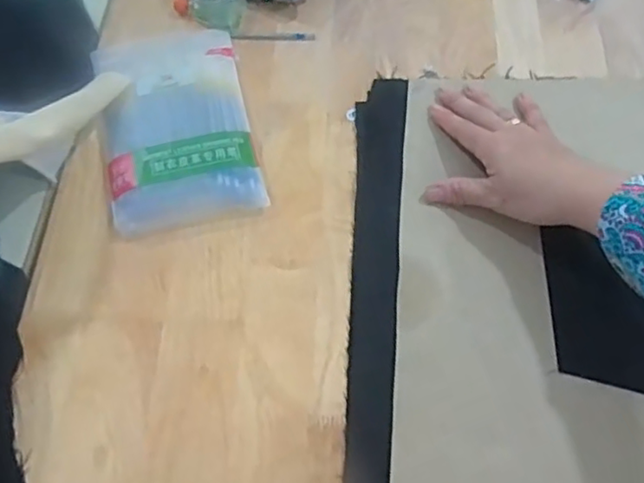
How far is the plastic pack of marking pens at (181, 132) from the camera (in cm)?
49.7
